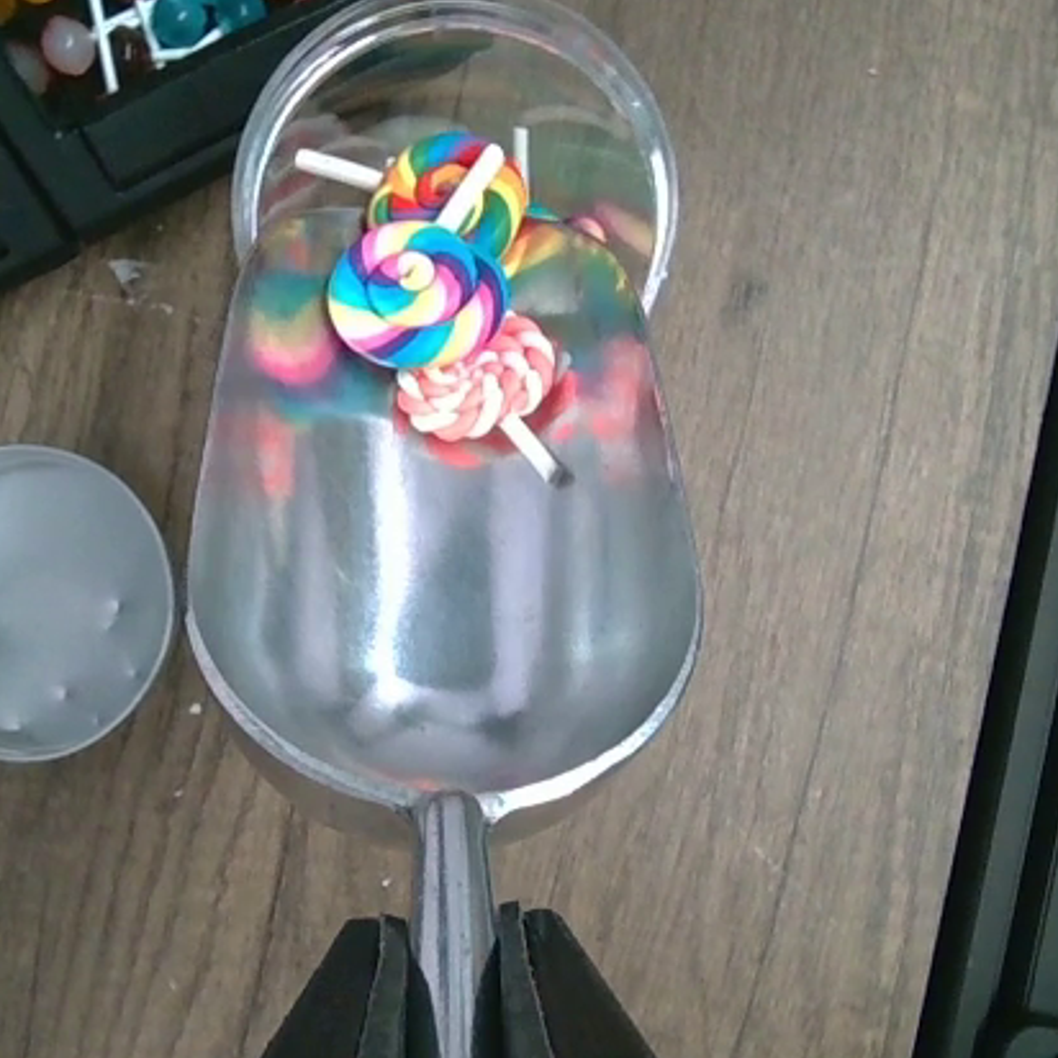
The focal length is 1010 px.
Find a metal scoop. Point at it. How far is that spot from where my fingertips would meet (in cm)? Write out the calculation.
Where the fingertips would meet: at (455, 973), depth ~ 9.5 cm
Metal scoop: at (442, 638), depth ~ 10.9 cm
Forward = object depth - fingertip depth = 10.9 - 9.5 = 1.4 cm
Right of the fingertips ~ -0.1 cm
Down from the fingertips ~ -3.1 cm
Straight-line distance = sqrt(forward**2 + right**2 + down**2) = sqrt(1.4**2 + (-0.1)**2 + (-3.1)**2) = 3.4 cm
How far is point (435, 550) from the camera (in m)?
0.116
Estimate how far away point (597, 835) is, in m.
0.281
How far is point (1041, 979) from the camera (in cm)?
27.5
